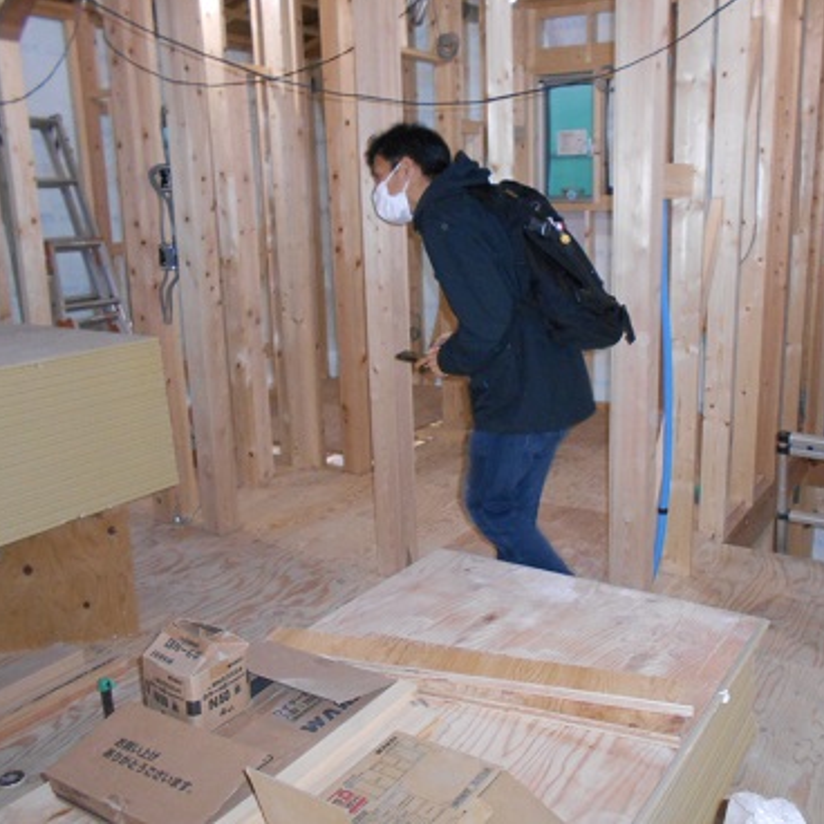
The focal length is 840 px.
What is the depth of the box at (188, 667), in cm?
156.9
